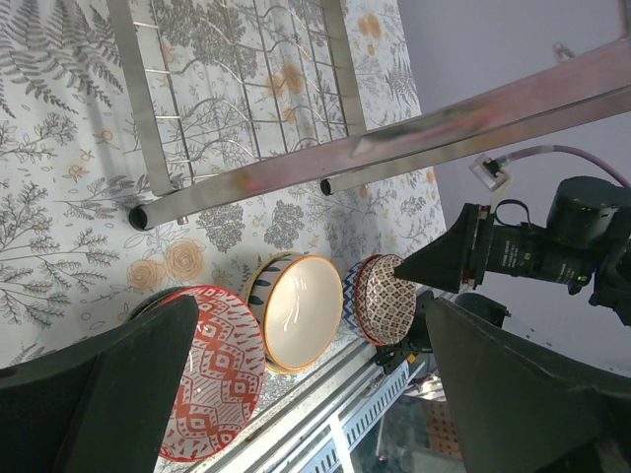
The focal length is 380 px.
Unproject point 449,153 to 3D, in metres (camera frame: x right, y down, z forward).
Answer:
(0.139, -0.094, 0.405)

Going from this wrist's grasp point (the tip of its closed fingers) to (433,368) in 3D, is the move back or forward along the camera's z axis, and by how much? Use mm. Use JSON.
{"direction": "back", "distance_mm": 37}

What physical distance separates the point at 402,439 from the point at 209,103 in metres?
0.565

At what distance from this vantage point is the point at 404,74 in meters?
0.753

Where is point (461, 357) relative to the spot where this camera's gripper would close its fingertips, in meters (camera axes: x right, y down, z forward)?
(0.039, 0.009, -0.057)

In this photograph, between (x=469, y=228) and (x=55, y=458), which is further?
(x=469, y=228)

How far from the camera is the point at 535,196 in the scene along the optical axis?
766mm

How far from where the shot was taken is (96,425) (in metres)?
0.068

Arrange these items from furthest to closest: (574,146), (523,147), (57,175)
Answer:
1. (523,147)
2. (574,146)
3. (57,175)

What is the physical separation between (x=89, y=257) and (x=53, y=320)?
0.053m

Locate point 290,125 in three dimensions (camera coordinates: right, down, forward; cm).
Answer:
(-3.5, -15.0, 49.4)

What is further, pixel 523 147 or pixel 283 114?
pixel 523 147

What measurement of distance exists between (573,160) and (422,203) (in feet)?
0.950

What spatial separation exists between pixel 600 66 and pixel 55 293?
36.0 centimetres

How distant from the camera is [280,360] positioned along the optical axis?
0.356m

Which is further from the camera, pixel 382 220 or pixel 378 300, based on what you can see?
pixel 382 220

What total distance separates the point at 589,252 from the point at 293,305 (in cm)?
31.0

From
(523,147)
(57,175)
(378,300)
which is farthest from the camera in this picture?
(523,147)

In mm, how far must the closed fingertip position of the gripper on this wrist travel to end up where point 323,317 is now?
270

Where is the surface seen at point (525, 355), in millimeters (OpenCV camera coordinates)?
(43, 23, 78)

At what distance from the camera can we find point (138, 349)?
0.286ft

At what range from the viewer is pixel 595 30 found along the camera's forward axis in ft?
2.095

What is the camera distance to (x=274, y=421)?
424 mm

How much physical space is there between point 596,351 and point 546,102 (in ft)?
2.631

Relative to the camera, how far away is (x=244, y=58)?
0.447 m

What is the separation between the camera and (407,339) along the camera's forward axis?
2.026 ft

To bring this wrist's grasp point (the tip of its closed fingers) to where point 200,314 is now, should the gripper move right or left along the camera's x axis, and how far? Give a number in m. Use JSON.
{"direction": "left", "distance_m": 0.035}
